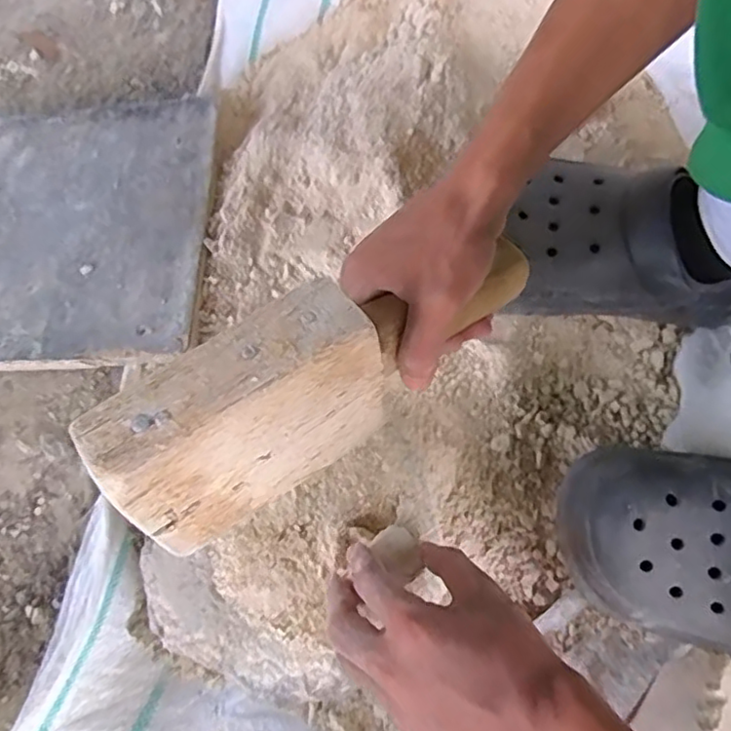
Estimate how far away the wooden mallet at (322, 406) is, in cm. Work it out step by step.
Edges: (109, 503), (517, 246)
True span ≈ 25.1 cm
Span in pixels = sqrt((517 - 109)^2 + (503 - 246)^2) = 482 px
Focal length ≈ 640 px
Distance from the camera = focal length * true span / span in pixels = 640 * 25.1 / 482 = 33.3 cm
